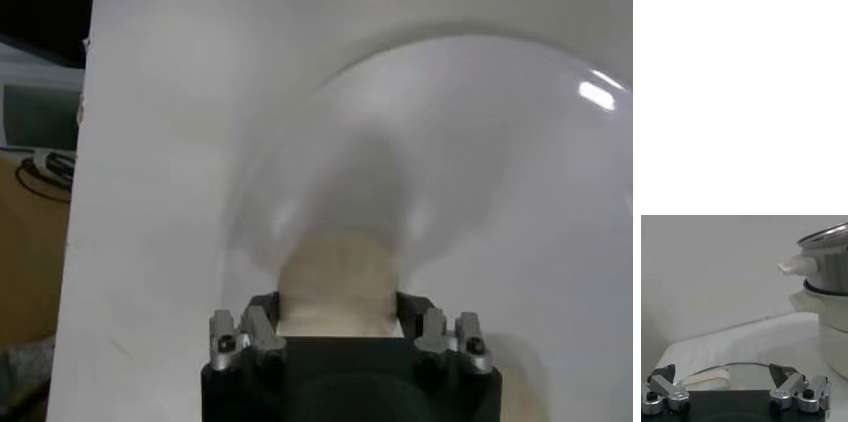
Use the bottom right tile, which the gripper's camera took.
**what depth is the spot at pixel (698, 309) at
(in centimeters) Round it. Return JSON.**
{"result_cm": 72}

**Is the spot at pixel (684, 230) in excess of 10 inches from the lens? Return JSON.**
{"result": true}

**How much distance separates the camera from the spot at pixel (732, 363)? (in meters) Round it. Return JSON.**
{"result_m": 0.53}

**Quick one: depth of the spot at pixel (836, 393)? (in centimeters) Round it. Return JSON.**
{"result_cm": 37}

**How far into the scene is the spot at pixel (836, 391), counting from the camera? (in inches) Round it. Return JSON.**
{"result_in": 15}

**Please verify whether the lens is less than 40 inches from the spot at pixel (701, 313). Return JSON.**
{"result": true}

